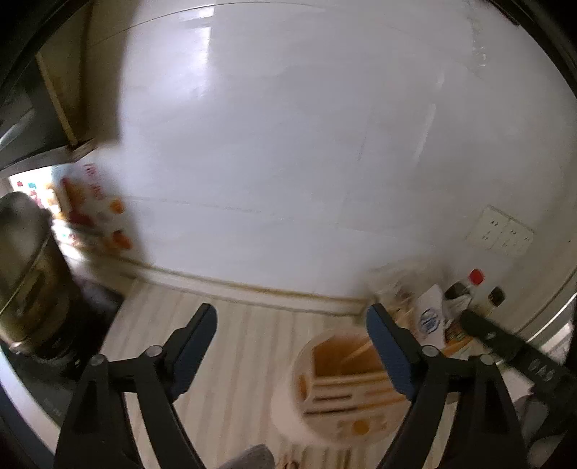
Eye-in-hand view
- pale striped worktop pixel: (x=231, y=346)
